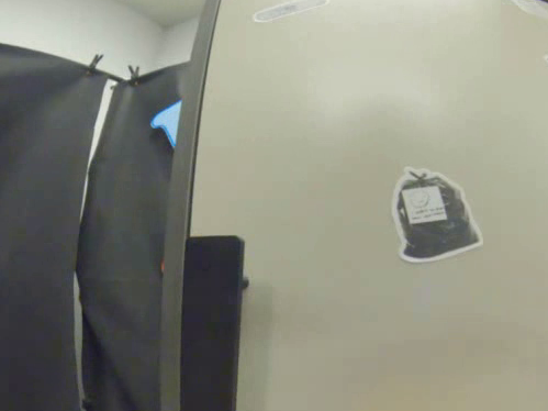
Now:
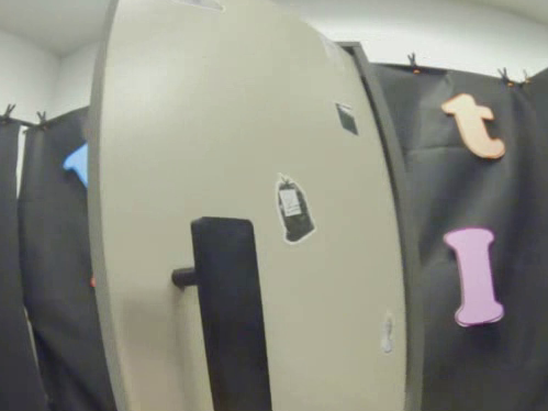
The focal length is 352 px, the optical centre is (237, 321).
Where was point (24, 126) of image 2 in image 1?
[112, 81]
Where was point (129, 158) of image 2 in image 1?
moved
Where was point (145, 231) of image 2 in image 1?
moved
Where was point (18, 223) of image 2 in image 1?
[87, 184]
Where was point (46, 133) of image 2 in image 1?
[136, 89]
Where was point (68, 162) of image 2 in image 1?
[157, 120]
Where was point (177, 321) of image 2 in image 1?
moved
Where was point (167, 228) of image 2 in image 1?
moved
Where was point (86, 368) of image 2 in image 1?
[136, 372]
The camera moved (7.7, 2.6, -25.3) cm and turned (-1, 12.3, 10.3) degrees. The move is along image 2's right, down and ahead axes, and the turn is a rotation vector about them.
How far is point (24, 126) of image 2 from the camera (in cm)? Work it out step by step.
Match in image 1: (112, 81)
Lens distortion: too large to triangulate
Estimated depth ≈ 98.8 cm
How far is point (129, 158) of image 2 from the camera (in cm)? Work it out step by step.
Match in image 1: it moved, so can't triangulate
Estimated depth ≈ 13.5 cm
